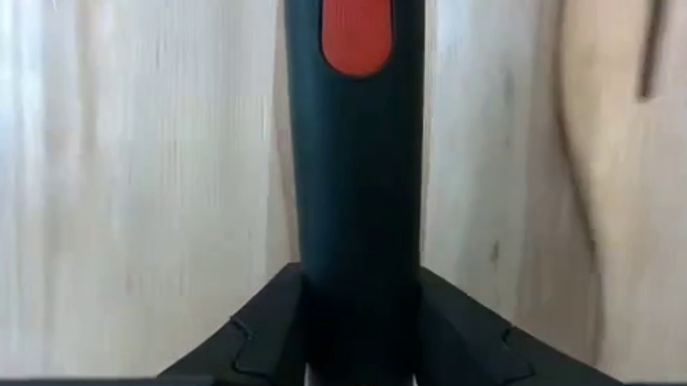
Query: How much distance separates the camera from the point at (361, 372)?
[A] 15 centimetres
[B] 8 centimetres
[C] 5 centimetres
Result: [B] 8 centimetres
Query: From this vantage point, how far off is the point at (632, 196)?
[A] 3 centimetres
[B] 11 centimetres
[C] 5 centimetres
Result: [B] 11 centimetres
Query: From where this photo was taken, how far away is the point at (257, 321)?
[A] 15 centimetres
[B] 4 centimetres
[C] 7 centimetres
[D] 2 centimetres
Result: [C] 7 centimetres
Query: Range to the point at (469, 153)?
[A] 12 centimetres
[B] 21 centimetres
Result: [A] 12 centimetres
